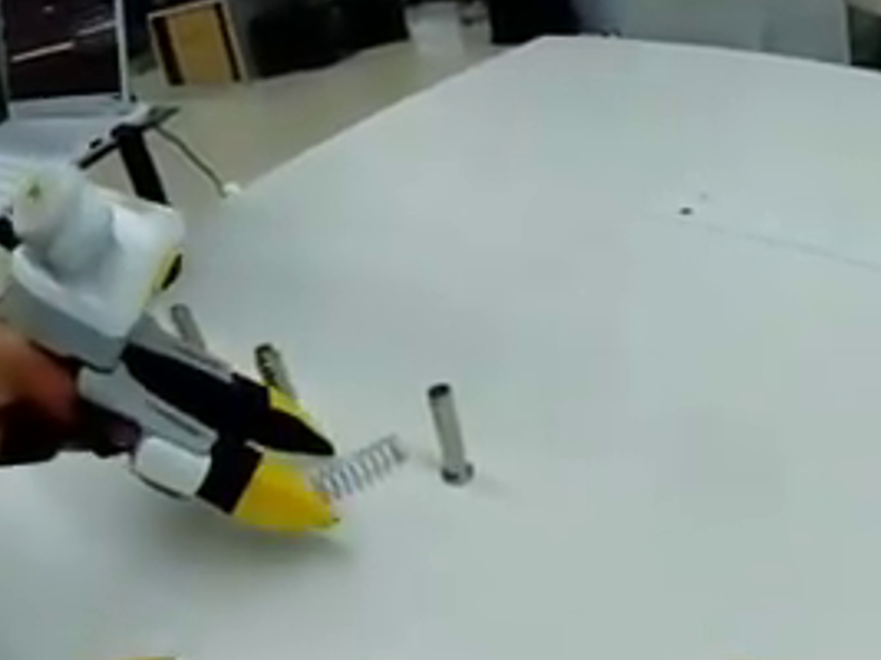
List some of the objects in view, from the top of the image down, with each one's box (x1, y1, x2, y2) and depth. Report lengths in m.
- metal cylinder: [429, 383, 472, 485], 0.357 m
- metal spring: [310, 436, 409, 505], 0.375 m

